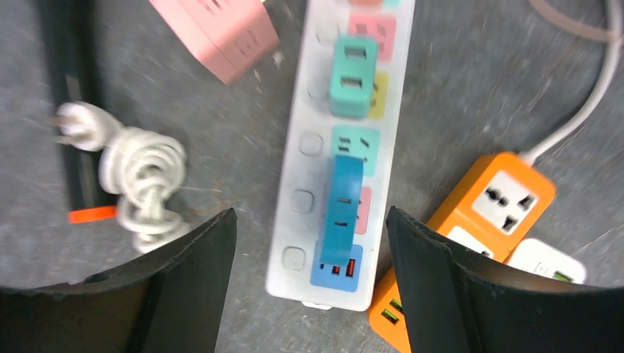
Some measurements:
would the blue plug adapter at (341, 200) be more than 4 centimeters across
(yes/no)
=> No.
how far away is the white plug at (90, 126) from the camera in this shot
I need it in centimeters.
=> 22.8 centimeters.
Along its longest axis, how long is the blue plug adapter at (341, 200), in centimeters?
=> 6.1 centimeters.
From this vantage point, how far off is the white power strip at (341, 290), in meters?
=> 0.229 meters.
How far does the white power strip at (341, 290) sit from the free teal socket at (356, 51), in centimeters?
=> 16.1 centimeters.
